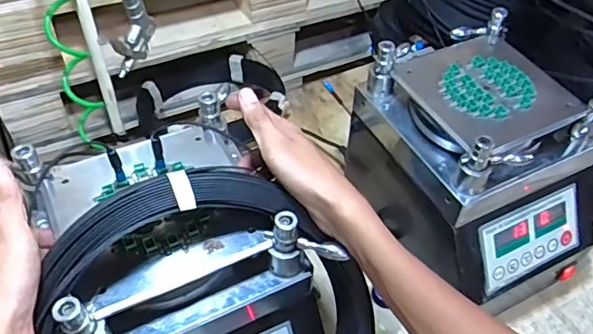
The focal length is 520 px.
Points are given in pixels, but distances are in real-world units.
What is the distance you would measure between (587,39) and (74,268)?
0.670m

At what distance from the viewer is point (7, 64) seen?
0.836m

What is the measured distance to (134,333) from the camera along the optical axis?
1.408ft

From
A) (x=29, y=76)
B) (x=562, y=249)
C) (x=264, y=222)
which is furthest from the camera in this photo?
(x=29, y=76)

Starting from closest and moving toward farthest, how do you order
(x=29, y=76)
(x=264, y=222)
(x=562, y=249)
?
(x=264, y=222), (x=562, y=249), (x=29, y=76)

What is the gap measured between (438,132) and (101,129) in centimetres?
65.9

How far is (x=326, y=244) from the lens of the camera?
44.6 cm

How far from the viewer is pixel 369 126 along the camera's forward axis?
2.167 ft

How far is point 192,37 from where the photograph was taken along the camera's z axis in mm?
985

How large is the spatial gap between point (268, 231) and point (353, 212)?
8.2 cm

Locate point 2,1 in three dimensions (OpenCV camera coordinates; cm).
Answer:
(-42.0, -23.5, 78.3)

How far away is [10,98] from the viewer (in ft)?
2.853

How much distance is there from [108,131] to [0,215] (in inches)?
24.37

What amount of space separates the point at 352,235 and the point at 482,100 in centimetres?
26.7

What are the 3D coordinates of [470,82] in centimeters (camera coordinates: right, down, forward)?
(20.4, -9.6, 59.7)

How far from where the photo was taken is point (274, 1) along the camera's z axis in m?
0.990

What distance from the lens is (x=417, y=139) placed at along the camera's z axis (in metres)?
0.600

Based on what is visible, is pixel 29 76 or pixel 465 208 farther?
pixel 29 76

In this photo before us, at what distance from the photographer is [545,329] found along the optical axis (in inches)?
26.96

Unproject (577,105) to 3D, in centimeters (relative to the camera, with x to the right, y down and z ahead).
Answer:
(32.3, -7.0, 58.1)

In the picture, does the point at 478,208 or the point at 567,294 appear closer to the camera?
the point at 478,208

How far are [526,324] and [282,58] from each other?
0.687 m

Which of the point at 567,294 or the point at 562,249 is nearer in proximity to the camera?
the point at 562,249
